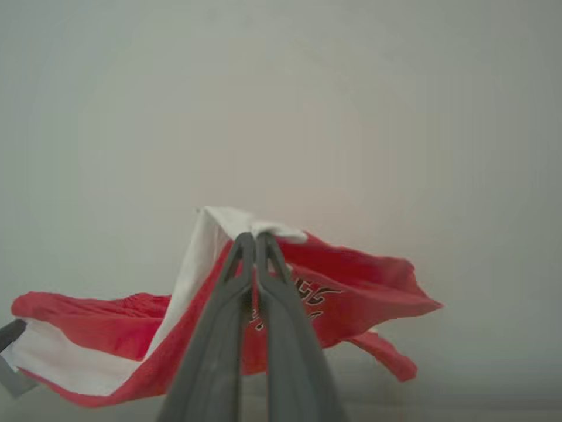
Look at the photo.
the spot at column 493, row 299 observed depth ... 35cm
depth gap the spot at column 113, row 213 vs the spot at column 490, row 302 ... 12cm
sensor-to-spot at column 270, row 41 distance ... 30cm
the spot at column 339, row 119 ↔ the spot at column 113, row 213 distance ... 40cm
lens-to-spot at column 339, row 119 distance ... 32cm
